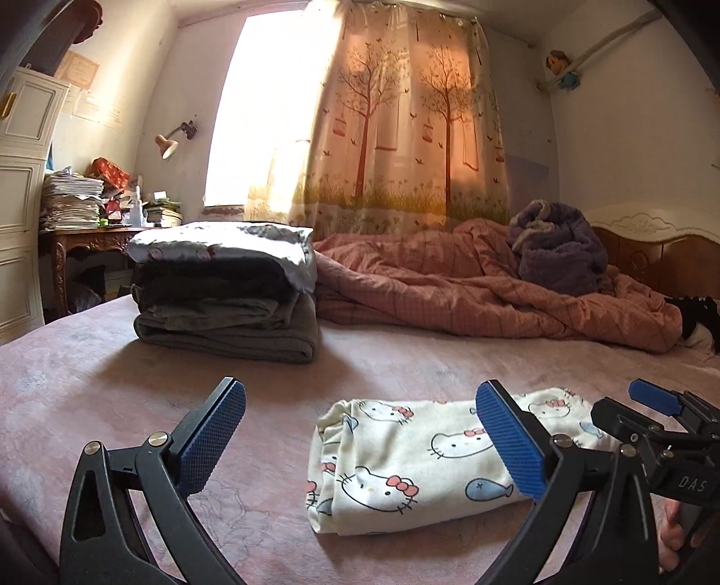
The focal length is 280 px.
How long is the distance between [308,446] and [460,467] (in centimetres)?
12.1

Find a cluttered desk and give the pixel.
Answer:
(90,239)

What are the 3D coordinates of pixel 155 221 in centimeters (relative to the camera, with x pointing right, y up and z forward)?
(-109.2, 42.3, 114.5)

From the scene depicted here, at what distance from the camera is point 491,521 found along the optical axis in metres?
0.121

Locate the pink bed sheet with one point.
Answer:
(113, 392)

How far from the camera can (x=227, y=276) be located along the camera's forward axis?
1.096ft

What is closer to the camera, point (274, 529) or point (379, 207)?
point (274, 529)

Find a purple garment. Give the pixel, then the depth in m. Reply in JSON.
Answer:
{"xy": [558, 248], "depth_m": 0.694}

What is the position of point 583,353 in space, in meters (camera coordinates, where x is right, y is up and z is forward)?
(0.460, -0.110, 0.419)

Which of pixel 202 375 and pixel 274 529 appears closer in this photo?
pixel 274 529

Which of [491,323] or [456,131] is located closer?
[491,323]

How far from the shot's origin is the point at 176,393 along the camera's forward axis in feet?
0.764

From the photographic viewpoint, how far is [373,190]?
1354mm

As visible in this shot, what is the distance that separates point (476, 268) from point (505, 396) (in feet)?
2.932

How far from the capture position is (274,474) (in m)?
0.161

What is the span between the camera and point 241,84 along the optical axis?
1214 mm

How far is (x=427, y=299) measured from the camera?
537 millimetres

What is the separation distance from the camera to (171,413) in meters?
0.201

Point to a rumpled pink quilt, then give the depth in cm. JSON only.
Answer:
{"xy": [473, 288], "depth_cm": 61.6}

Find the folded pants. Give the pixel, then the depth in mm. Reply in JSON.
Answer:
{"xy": [405, 464], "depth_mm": 150}

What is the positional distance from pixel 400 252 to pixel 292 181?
783mm

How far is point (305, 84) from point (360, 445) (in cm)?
163.8
